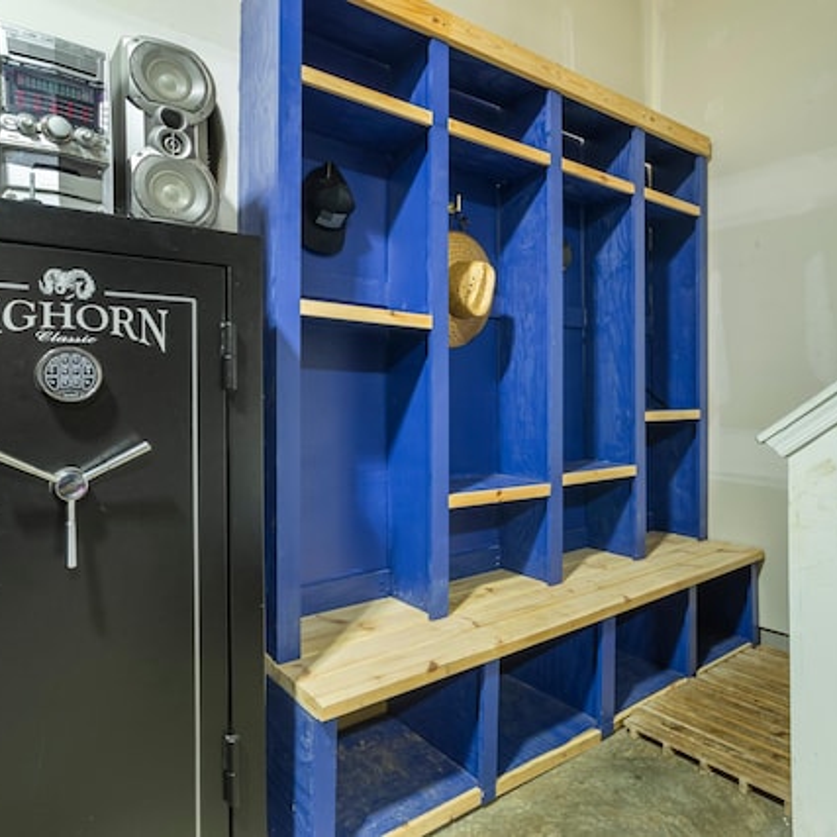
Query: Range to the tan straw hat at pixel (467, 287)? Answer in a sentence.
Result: The tan straw hat at pixel (467, 287) has a depth from the camera of 198.1 centimetres.
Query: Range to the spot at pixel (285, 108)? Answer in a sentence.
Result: The spot at pixel (285, 108) has a depth from the camera of 159.0 centimetres.
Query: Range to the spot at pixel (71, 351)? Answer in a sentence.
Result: The spot at pixel (71, 351) has a depth from the camera of 120.6 centimetres.
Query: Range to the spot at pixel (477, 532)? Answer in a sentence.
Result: The spot at pixel (477, 532) has a depth from the camera of 223.6 centimetres.
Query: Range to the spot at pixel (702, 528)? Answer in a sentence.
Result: The spot at pixel (702, 528) has a depth from the camera of 261.6 centimetres.
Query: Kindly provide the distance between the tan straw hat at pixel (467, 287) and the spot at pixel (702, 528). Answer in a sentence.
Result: The direct distance between the tan straw hat at pixel (467, 287) and the spot at pixel (702, 528) works out to 130.5 centimetres.
